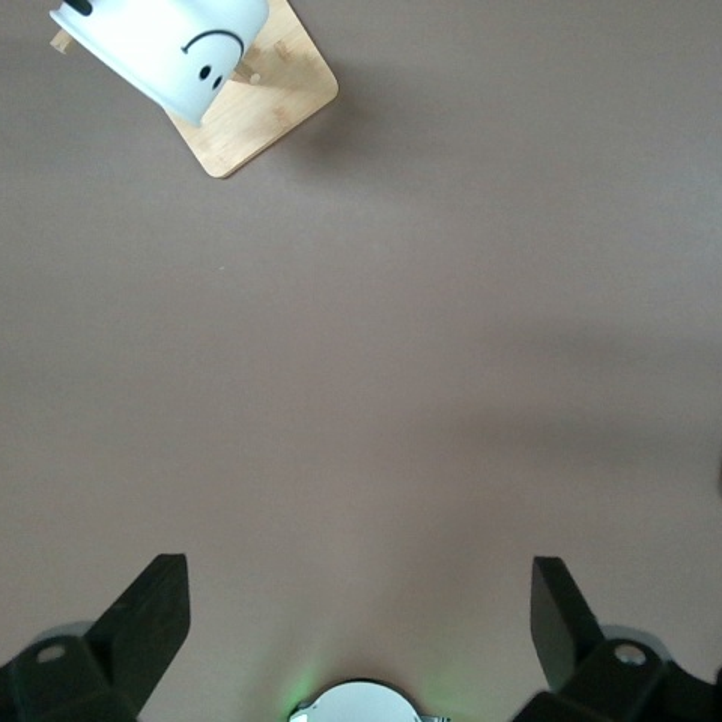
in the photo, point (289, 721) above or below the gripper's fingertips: below
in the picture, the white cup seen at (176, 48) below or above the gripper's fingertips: above
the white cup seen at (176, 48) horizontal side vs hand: left
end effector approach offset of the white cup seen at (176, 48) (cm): 17.0
